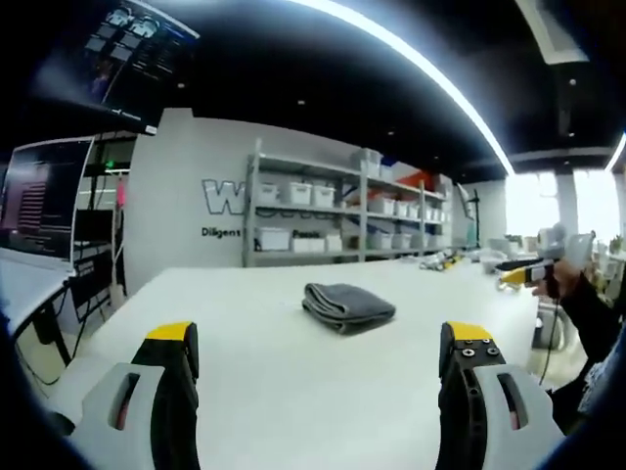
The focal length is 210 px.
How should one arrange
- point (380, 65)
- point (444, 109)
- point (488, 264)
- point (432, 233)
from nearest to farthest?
point (488, 264), point (380, 65), point (444, 109), point (432, 233)

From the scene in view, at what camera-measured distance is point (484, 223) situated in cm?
444.4

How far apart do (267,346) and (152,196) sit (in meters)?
2.629

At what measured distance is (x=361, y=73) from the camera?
6.068 feet

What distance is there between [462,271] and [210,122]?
127.78 inches

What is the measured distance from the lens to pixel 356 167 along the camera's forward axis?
3.088m

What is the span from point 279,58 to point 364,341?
2469mm

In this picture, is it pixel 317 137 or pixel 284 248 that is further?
pixel 317 137

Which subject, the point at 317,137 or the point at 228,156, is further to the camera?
the point at 317,137

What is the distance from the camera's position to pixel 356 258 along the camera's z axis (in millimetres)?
3483

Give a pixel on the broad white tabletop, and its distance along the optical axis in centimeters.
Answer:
[294, 393], 21.5 centimeters

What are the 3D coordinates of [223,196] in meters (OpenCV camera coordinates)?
(-1.225, -0.510, 2.517)

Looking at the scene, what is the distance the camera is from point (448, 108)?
2203 mm

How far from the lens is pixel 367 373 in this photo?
25.9 centimetres

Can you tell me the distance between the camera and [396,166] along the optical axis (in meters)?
4.246

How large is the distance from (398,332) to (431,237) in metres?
4.374

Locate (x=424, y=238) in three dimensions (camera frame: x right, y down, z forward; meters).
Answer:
(2.176, 0.068, 3.765)

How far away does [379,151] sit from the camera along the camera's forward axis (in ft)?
12.508

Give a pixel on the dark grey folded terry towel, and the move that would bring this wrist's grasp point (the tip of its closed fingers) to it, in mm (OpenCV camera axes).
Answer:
(346,305), offset (66, 99, 293)
